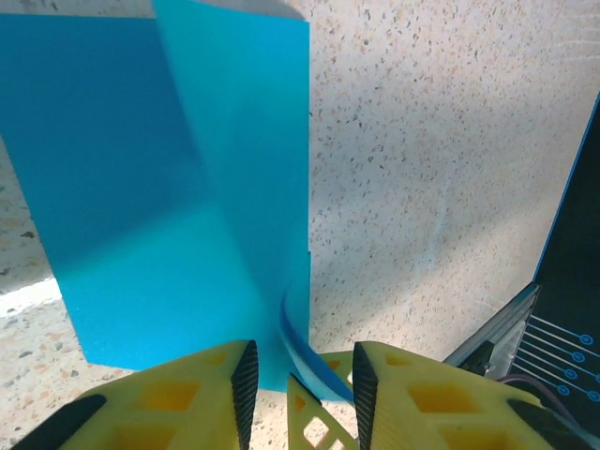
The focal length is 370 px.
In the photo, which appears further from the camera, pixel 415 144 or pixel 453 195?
pixel 453 195

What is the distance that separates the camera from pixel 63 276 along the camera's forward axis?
105 millimetres

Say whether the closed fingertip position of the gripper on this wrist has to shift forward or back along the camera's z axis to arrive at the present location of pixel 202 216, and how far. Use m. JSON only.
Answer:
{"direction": "forward", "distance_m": 0.037}

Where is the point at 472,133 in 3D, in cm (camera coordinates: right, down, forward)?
(12.3, -6.5, 25.9)

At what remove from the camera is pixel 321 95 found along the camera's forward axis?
150mm

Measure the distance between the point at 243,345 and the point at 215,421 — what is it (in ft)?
0.080

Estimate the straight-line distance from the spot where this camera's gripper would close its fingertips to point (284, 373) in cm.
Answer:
11.0

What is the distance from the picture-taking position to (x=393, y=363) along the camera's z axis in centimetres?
7.6

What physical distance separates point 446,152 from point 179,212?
18.8 centimetres

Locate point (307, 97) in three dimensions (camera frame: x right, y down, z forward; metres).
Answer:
(0.003, -0.050, 0.145)

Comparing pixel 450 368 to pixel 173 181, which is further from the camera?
pixel 173 181

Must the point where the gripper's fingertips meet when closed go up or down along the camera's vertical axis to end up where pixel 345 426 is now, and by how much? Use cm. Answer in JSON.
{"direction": "down", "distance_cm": 11.6}

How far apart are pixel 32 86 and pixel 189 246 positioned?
2.55 inches

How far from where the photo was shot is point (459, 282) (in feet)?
1.129

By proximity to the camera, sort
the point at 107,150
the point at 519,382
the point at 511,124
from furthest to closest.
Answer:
the point at 519,382, the point at 511,124, the point at 107,150

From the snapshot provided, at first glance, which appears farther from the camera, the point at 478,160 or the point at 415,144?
the point at 478,160

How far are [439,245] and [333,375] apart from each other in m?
0.169

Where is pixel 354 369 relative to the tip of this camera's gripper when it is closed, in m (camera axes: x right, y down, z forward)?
(0.013, 0.003, 0.000)

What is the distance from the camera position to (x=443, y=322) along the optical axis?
1.150 feet

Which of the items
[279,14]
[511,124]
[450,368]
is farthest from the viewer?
[511,124]

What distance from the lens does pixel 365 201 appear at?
0.643 ft

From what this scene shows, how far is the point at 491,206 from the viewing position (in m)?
0.337

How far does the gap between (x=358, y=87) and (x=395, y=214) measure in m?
0.086

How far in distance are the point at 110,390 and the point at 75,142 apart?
0.065 meters

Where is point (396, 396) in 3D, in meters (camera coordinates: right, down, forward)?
(0.017, 0.030, 0.064)

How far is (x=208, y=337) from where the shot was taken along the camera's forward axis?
5.88 inches

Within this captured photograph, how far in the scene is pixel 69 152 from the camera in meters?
0.096
